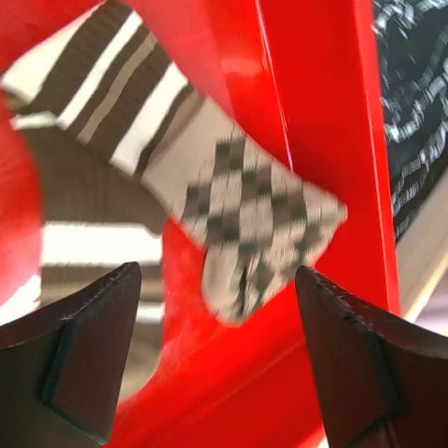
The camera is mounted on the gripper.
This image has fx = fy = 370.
- the striped sock at 105,84 ahead of fingertips along the gripper's axis: 0.102 meters
- axial distance tip to the checkered sock at 249,224: 0.074 meters
- required lateral move for the striped sock at 105,84: left
